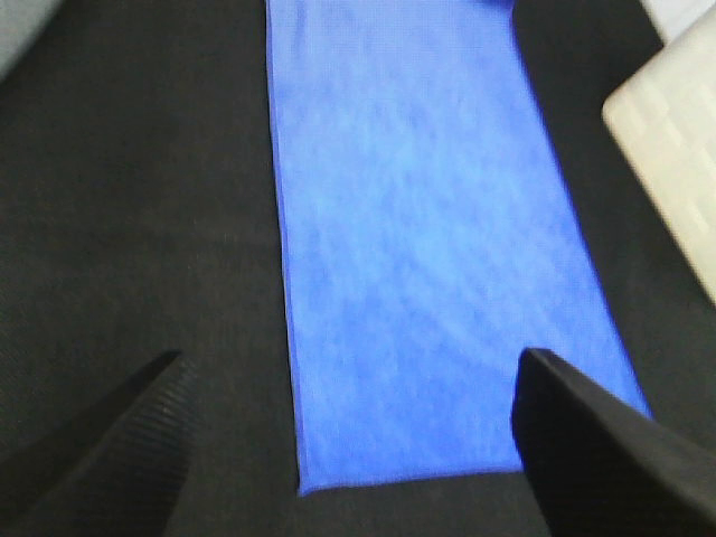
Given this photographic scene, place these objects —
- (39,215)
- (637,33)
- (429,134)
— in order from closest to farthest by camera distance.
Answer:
(39,215) → (429,134) → (637,33)

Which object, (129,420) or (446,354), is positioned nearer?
(129,420)

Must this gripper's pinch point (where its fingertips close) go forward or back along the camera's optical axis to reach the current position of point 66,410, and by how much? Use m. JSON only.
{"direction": "forward", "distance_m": 0.168}

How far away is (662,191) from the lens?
67.2cm

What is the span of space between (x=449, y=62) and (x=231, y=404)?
43.9 cm

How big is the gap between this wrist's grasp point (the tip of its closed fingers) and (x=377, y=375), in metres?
0.27

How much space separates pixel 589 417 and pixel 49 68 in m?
0.40

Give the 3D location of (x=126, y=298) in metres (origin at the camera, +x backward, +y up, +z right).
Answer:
(-0.328, -0.032, -0.135)

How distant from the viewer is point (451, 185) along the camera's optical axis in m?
0.52

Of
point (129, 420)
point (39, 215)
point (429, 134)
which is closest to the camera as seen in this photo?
point (129, 420)

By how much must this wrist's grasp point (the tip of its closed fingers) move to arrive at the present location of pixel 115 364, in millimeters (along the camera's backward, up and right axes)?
(-189, -35, -134)

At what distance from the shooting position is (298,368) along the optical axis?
14.21 inches

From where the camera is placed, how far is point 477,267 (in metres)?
0.48

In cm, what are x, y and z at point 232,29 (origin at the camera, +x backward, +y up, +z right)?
(-47.2, 18.2, -10.5)

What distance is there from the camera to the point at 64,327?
0.31m

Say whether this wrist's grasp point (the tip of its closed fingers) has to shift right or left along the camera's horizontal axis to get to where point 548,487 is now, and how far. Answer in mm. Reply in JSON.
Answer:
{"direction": "right", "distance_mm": 36}

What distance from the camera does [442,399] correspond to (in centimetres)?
40.5

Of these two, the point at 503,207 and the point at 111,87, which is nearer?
the point at 111,87

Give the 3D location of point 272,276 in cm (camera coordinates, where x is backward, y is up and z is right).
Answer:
(-38.2, -2.3, -5.8)

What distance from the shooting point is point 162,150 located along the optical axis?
0.39 meters

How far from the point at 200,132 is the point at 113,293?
141mm

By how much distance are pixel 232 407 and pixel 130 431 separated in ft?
0.83

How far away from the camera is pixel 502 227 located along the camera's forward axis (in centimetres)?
52.5

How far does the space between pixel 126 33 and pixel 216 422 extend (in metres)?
0.29

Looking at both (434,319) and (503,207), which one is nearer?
(434,319)

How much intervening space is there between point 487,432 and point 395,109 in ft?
0.98

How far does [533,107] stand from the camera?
2.120 feet
